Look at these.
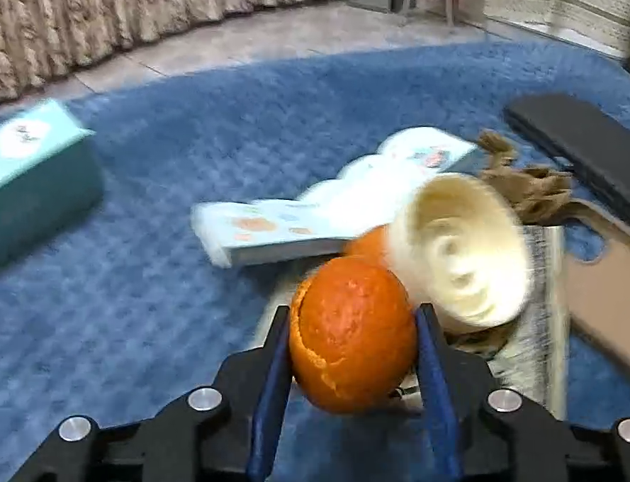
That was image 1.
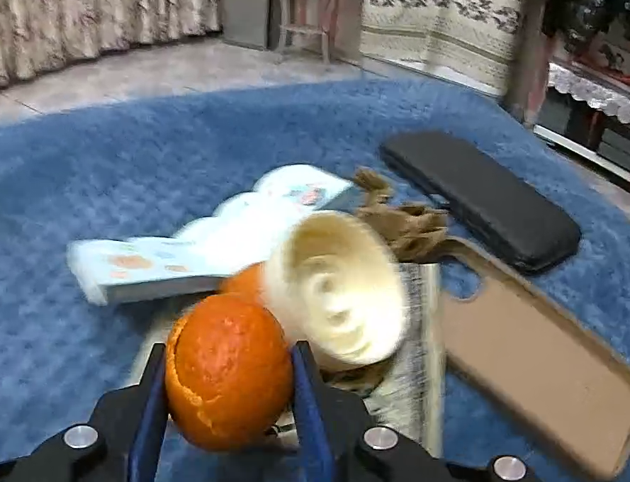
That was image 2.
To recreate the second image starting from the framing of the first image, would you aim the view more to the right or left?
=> right
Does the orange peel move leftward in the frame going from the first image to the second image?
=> yes
